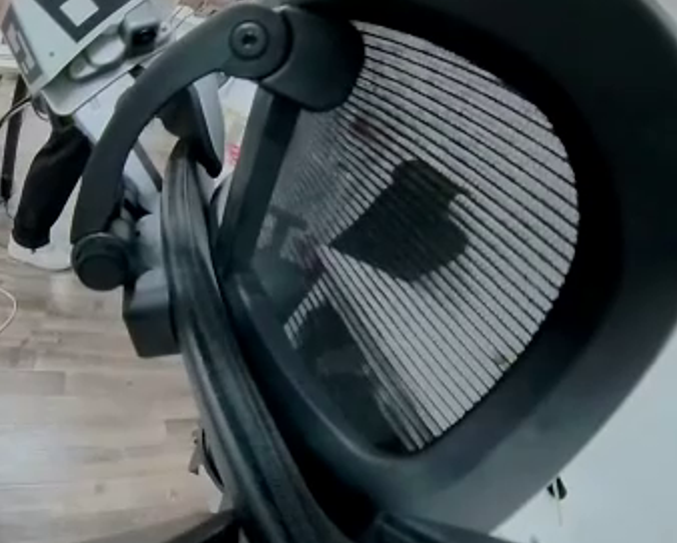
Operator: 1.8 m: is the spot at (123, 349) farther than that from the camera?
Robot: No.
Operator: need distance the spot at (123, 349) to the spot at (213, 157)
(in metres)
Robot: 1.082 m.
Operator: Say the depth of the spot at (523, 519). (in metres)
Robot: 0.395 m.
Operator: Work out how far the spot at (527, 511) is from the camera's viewpoint. (in metres)
Robot: 0.424 m.
Operator: Where along the depth axis is the spot at (85, 313), counting from the camera? (in metres)
Robot: 0.974 m.
Operator: How far back from the lens is the spot at (137, 465)? (in metres)
Robot: 0.672 m.
